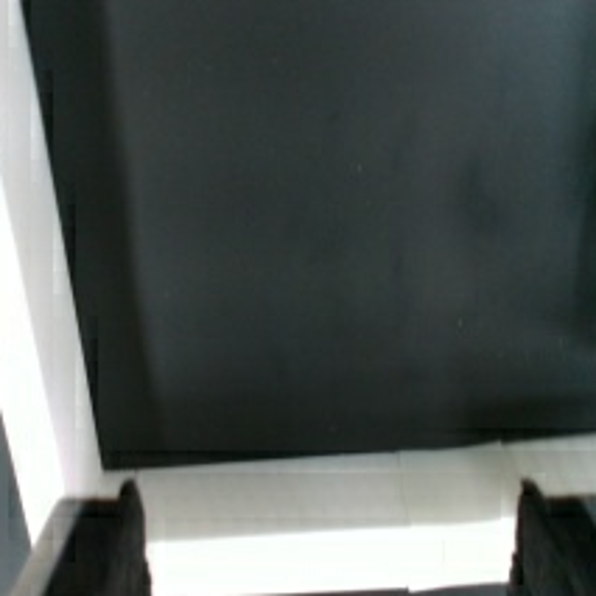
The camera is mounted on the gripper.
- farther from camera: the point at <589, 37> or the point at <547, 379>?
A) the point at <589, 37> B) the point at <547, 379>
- B
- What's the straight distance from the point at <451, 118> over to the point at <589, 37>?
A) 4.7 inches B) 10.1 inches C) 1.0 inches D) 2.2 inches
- D
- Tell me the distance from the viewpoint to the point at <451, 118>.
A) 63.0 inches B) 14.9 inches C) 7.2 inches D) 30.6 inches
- C
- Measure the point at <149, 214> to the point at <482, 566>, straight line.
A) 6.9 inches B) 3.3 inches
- A
